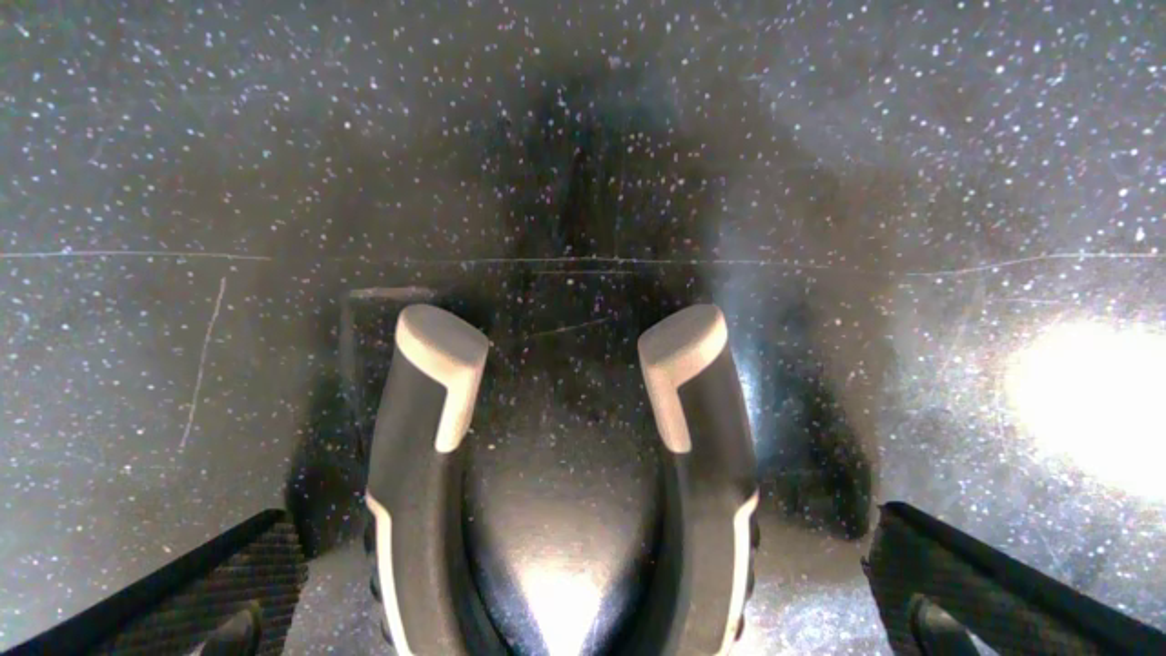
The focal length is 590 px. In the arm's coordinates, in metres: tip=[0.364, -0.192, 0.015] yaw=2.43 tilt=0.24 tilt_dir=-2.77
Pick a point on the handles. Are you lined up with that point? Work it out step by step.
Handles: at (693, 410)
Where the gripper would land: (571, 538)
Offset right in the picture: about 0.016 m
Offset up in the picture: about 0.029 m
Picture right, in the arm's axes = (cos(yaw), sin(yaw)) = (cos(2.43), sin(2.43)) = (-0.757, 0.653)
Picture up, in the arm's axes = (-sin(yaw), cos(yaw)) = (-0.653, -0.757)
Move = offset right * picture right + offset up * picture up = 0.016 * (-0.757, 0.653) + 0.029 * (-0.653, -0.757) = (-0.031, -0.012) m
Goal = tip + move = (0.364, -0.192) + (-0.031, -0.012) = (0.333, -0.204) m
Length of the move = sqrt((-0.031)^2 + (-0.012)^2) = 0.033 m
Lined up (within 0.02 m)? 0.033 >= 0.02, so no
